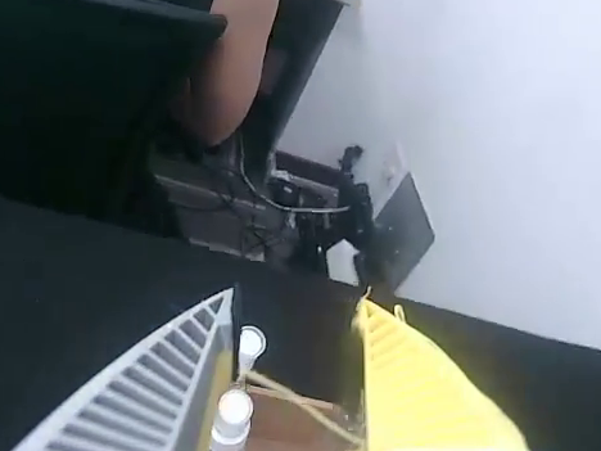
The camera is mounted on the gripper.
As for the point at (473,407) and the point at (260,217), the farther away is the point at (260,217).
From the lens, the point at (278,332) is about 54.6 cm away.
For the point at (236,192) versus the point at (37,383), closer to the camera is the point at (37,383).
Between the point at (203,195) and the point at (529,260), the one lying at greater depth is the point at (203,195).
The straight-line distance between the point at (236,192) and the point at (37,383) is 145.2 cm.
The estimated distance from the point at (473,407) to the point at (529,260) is 103.1 cm.
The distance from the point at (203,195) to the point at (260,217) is 18.8 cm.
